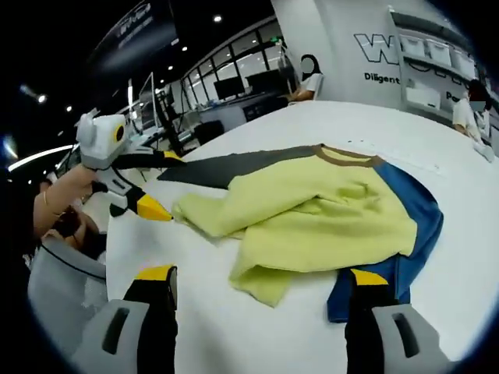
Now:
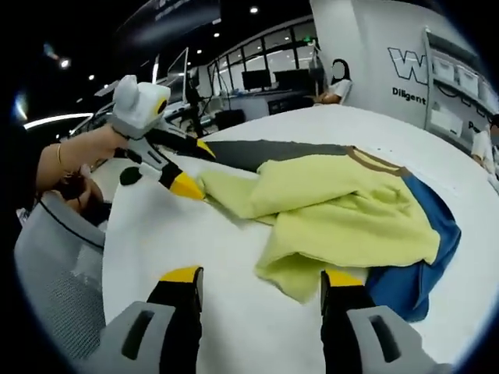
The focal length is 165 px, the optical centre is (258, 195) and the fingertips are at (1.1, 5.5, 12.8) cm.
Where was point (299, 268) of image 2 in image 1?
[269, 277]
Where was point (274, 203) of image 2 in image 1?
[240, 218]
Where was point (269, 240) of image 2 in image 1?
[238, 254]
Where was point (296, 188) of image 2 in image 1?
[259, 201]
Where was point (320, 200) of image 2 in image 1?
[284, 209]
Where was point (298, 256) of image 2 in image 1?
[262, 267]
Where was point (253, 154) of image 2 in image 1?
[223, 170]
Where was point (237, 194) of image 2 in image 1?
[208, 214]
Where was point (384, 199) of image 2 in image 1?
[352, 195]
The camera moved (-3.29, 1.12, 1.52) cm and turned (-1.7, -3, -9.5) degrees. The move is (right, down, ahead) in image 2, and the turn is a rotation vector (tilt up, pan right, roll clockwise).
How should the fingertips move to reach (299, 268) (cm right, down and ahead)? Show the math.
Match in image 1: (269, 277)
Lens distortion: too large to triangulate
Depth by eye ≈ 13.5 cm
Right of the camera ≈ 3.7 cm
Down from the camera ≈ 6.6 cm
Offset = (right, down, depth) - fingertips = (3.7, 6.6, 13.5) - (1.1, 5.5, 12.8) = (2.6, 1.1, 0.7) cm
If I closed now, would that point be between the fingertips? maybe
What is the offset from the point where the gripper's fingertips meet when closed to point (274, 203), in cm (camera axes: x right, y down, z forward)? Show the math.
Match in image 1: (240, 218)
Lens distortion: small
Corrected for the turn = (240, 218) rotated by (1.7, 3, 9.5) degrees = (246, 210)
Parallax in x = 246 - 274 = -28 px
Pixels from centre = 246 - 258 = -12 px
Depth = (focal length · move right - pixels from centre · move ahead) / parallax = (165 · (-3.29) - (-12) · 1.52) / (-28) = (-542.85 - (-18.24)) / (-28) = -524.61 / (-28) = 18.7 cm
Right of the camera = (x - centre x) · depth / focal length = (274 - 258) · 18.7 / 165 = 1.8 cm
Down from the camera = (y - centre y) · depth / focal length = (203 - 195) · 18.7 / 165 = 0.9 cm
Offset = (right, down, depth) - fingertips = (1.8, 0.9, 18.7) - (1.1, 5.5, 12.8) = (0.7, -4.6, 5.9) cm
If I closed now, would that point be between the fingertips? no
